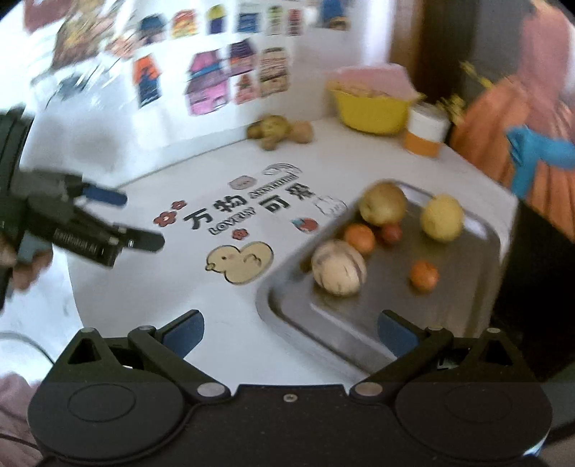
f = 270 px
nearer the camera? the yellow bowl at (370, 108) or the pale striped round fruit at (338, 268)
Between the yellow bowl at (370, 108) and the pale striped round fruit at (338, 268), the lens is nearest to the pale striped round fruit.
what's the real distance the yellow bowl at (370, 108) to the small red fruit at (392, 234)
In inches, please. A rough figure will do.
Taking depth into account, the yellow bowl at (370, 108) and the small red fruit at (392, 234) are 13in apart.
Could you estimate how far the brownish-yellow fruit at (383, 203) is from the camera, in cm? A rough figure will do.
The estimated depth of the brownish-yellow fruit at (383, 203) from the camera is 30cm.
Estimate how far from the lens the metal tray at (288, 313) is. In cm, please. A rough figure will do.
Looking through the camera, the metal tray at (288, 313) is about 24cm away.
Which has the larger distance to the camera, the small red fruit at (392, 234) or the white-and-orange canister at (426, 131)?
Of the small red fruit at (392, 234) and the white-and-orange canister at (426, 131), the more remote from the camera is the white-and-orange canister.
